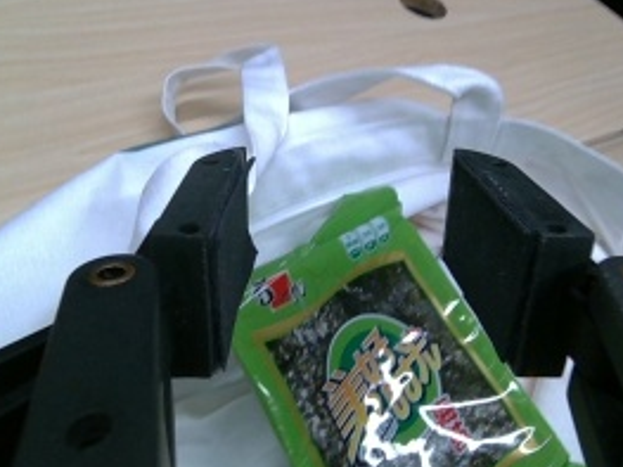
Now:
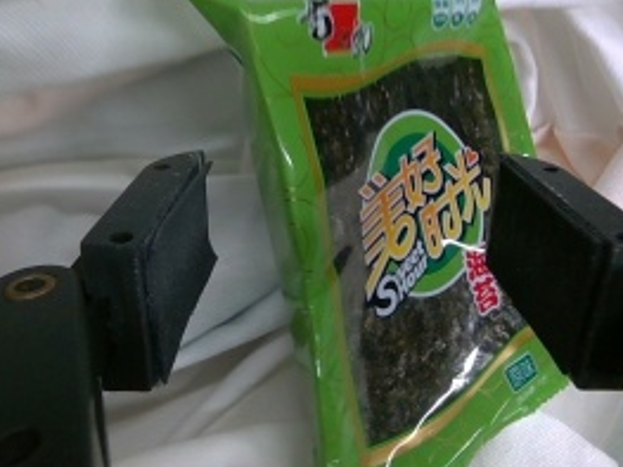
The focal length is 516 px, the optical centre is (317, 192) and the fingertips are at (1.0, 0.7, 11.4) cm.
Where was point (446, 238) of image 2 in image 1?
[410, 401]
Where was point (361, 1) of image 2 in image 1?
[289, 269]
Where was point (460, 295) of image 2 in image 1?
[434, 443]
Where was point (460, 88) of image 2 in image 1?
[395, 285]
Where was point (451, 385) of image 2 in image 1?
out of view
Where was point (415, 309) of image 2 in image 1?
[396, 463]
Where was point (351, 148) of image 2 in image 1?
[313, 359]
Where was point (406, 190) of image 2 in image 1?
[365, 375]
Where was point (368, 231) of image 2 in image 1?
[339, 413]
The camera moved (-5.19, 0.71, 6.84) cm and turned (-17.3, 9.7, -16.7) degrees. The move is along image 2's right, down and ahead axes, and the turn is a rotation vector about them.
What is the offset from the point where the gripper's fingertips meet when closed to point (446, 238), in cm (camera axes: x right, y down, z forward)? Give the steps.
In image 1: (410, 401)
Lens distortion: small
With the camera's turn undone = (410, 401) rotated by (17.3, -9.7, 16.7) degrees = (282, 240)
Shift in x = 282 - 446 = -164 px
Pixels from centre = 282 - 317 = -35 px
Depth = (focal length × move right - pixels from centre × move ahead) / shift = (516 × (-5.19) - (-35) × 6.84) / (-164) = (-2678.04 - (-239.4)) / (-164) = -2438.64 / (-164) = 14.9 cm
Right of the camera = (x - centre x) × depth / focal length = (446 - 317) × 14.9 / 516 = 3.7 cm
Down from the camera = (y - centre y) × depth / focal length = (238 - 192) × 14.9 / 516 = 1.3 cm
From the fingertips = (right, down, depth) - fingertips = (3.7, 1.3, 14.9) - (1.0, 0.7, 11.4) = (2.7, 0.6, 3.5) cm
Between the fingers? no
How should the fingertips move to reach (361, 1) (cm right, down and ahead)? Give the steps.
In image 1: (289, 269)
Lens distortion: small
With the camera's turn undone = (289, 269) rotated by (17.3, -9.7, 16.7) degrees = (201, 89)
Shift in x = 201 - 361 = -160 px
Pixels from centre = 201 - 317 = -116 px
Depth = (focal length × move right - pixels from centre × move ahead) / shift = (516 × (-5.19) - (-116) × 6.84) / (-160) = (-2678.04 - (-793.44)) / (-160) = -1884.6 / (-160) = 11.8 cm
Right of the camera = (x - centre x) × depth / focal length = (361 - 317) × 11.8 / 516 = 1.0 cm
Down from the camera = (y - centre y) × depth / focal length = (1 - 192) × 11.8 / 516 = -4.4 cm
From the fingertips = (right, down, depth) - fingertips = (1.0, -4.4, 11.8) - (1.0, 0.7, 11.4) = (0.0, -5.1, 0.4) cm
Between the fingers? no
